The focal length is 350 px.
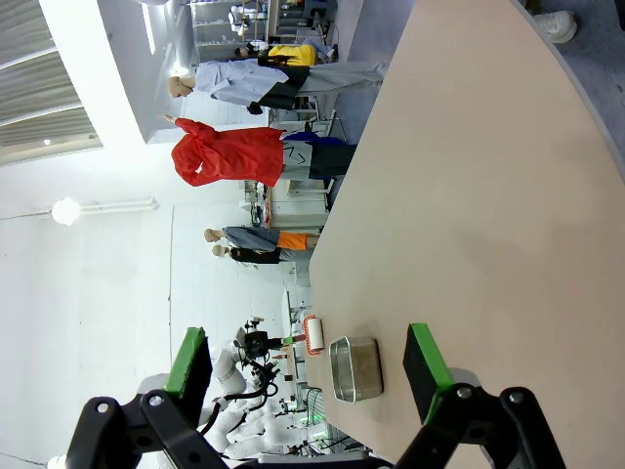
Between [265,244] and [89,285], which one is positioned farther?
[89,285]

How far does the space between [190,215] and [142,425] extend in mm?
6034

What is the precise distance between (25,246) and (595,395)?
23.587ft

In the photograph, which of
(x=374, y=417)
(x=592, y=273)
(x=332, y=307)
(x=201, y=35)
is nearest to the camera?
(x=592, y=273)

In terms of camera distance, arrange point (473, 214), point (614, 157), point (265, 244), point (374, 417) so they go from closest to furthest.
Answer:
point (614, 157) < point (473, 214) < point (374, 417) < point (265, 244)

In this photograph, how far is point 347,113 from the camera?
3368mm

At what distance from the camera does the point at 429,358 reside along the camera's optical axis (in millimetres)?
107

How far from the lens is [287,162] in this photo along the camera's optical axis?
2.518 metres

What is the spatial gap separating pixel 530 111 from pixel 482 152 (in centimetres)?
7.5

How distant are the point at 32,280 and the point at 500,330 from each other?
6809mm

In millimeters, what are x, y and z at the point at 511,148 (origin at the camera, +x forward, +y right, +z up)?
(263, 168, 79)

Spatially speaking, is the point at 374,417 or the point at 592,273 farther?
the point at 374,417

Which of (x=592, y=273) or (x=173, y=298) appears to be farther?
(x=173, y=298)

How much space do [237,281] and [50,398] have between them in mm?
3964

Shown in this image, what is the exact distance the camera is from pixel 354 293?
75.2 centimetres

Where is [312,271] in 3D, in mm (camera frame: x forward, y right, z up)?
(1290, -6, -110)

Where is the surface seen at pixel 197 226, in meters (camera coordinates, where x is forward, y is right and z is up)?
(5.724, -1.942, 0.247)

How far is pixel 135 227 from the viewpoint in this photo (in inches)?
215.78

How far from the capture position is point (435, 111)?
38.4cm

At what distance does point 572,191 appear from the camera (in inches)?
7.87

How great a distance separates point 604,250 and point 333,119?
3.879m

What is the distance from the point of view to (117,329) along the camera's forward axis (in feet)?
16.293

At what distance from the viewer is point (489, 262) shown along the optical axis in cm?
30.4
